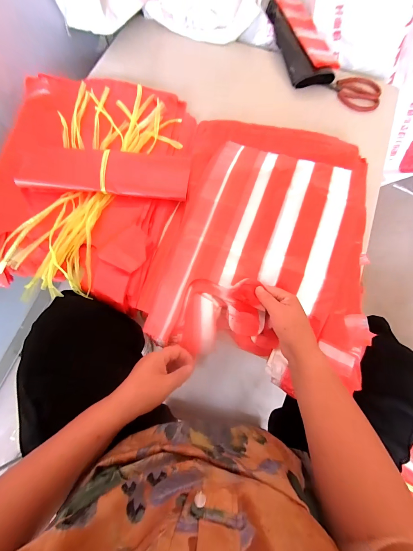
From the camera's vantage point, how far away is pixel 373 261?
106.9 centimetres

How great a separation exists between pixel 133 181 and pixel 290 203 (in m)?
0.34

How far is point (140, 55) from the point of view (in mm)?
744

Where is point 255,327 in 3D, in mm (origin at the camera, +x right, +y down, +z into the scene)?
(85, 91, 447)

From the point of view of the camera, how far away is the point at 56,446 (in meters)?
0.31

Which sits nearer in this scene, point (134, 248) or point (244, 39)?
point (134, 248)

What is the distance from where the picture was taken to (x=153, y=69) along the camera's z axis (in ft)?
2.47

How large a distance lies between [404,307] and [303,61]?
91.4cm

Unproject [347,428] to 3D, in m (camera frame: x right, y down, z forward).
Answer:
(0.173, 0.187, 0.315)

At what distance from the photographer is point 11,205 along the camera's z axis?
533 mm

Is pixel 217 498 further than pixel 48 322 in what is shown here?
No

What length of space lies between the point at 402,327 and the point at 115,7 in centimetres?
136.1

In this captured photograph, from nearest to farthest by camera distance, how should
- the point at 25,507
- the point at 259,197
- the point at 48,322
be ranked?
the point at 25,507
the point at 48,322
the point at 259,197

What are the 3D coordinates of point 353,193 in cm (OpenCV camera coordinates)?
(29.5, -16.6, 51.6)

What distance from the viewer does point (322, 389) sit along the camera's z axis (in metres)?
0.34

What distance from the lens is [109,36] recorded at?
717 millimetres

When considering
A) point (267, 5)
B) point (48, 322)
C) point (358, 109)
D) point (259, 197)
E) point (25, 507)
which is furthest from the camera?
point (267, 5)

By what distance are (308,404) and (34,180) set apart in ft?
2.21

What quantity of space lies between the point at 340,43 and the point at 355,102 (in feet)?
0.69

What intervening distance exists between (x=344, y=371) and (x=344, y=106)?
0.66 metres

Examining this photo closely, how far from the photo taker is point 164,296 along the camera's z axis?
47.0cm

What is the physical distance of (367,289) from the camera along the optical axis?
1064 millimetres

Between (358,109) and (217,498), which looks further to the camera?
(358,109)
